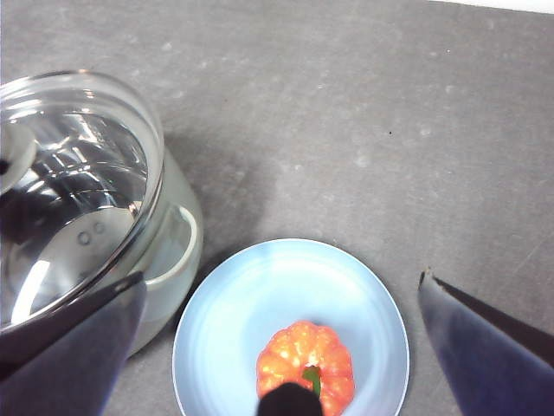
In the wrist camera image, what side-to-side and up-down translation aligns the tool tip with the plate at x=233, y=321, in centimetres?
4.8 to the left and 16.3 down

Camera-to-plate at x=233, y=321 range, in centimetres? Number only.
37.1

